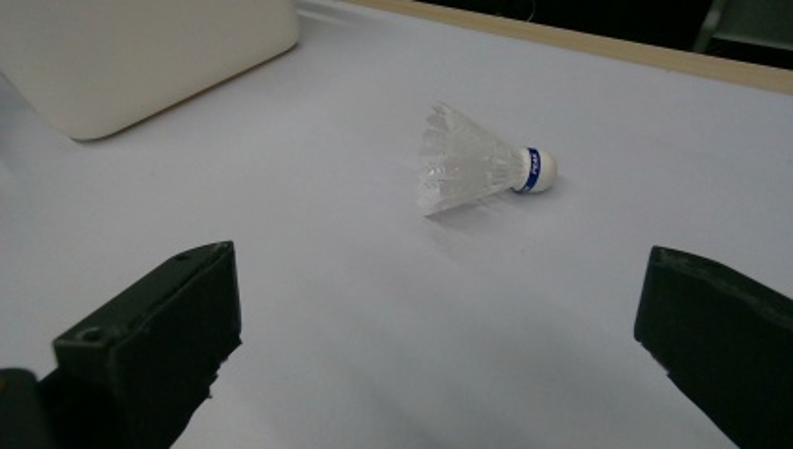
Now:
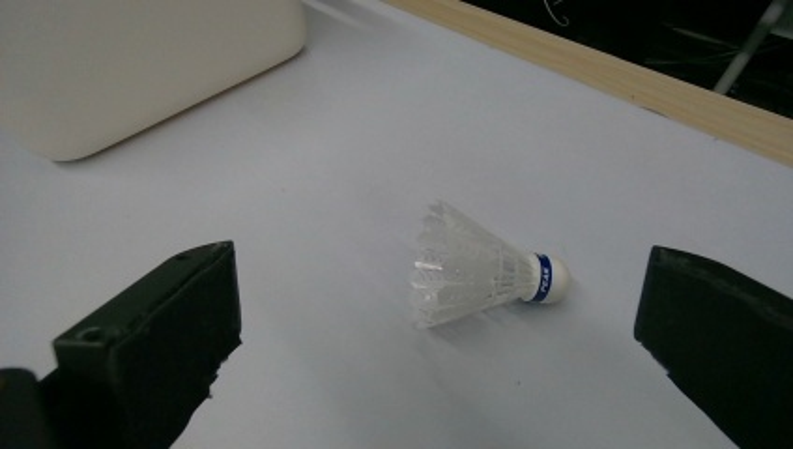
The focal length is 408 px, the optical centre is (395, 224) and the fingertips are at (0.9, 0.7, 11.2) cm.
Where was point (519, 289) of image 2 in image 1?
[511, 180]
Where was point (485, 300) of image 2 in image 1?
[481, 189]
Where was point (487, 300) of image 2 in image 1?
[483, 189]
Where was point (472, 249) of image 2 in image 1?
[468, 145]
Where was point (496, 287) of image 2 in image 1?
[491, 178]
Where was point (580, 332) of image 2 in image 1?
[572, 210]
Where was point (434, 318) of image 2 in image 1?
[437, 206]
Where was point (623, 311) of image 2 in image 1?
[613, 196]
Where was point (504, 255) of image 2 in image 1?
[498, 150]
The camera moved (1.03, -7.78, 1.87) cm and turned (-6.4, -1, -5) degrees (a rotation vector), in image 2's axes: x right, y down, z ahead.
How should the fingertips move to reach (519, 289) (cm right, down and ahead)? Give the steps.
Same point in image 1: (511, 180)
Lens distortion: small
Without the rotation = (511, 180) rotated by (6.4, 1, 5) degrees = (526, 144)
Disparity in y = 144 − 289 = -145 px
Pixels from centre = 144 − 224 = -80 px
Depth = (focal length × move down − pixels from centre × move ahead) / disparity = (408 × (-7.78) − (-80) × 1.87) / (-145) = (-3174.24 − (-149.6)) / (-145) = -3024.64 / (-145) = 20.9 cm
Right of the camera = (x − centre x) × depth / focal length = (519 − 395) × 20.9 / 408 = 6.4 cm
Down from the camera = (y − centre y) × depth / focal length = (289 − 224) × 20.9 / 408 = 3.3 cm
From the fingertips = (right, down, depth) − fingertips = (6.4, 3.3, 20.9) − (0.9, 0.7, 11.2) = (5.5, 2.6, 9.7) cm
Is that point where the fingertips would close? no
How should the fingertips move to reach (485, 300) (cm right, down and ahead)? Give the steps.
Same point in image 1: (481, 189)
Lens distortion: small
Without the rotation = (481, 189) rotated by (6.4, 1, 5) degrees = (495, 150)
Disparity in y = 150 − 300 = -150 px
Pixels from centre = 150 − 224 = -74 px
Depth = (focal length × move down − pixels from centre × move ahead) / disparity = (408 × (-7.78) − (-74) × 1.87) / (-150) = (-3174.24 − (-138.38)) / (-150) = -3035.86 / (-150) = 20.2 cm
Right of the camera = (x − centre x) × depth / focal length = (485 − 395) × 20.2 / 408 = 4.5 cm
Down from the camera = (y − centre y) × depth / focal length = (300 − 224) × 20.2 / 408 = 3.8 cm
From the fingertips = (right, down, depth) − fingertips = (4.5, 3.8, 20.2) − (0.9, 0.7, 11.2) = (3.6, 3.1, 9.0) cm
Is that point where the fingertips would close? no
